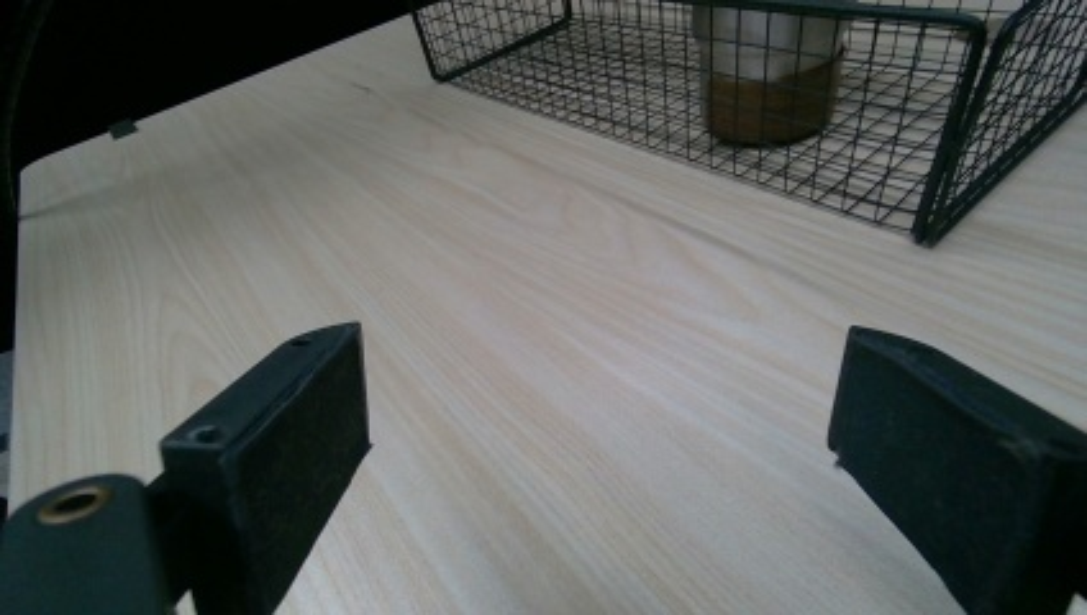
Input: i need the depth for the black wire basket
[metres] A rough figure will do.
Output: 0.19
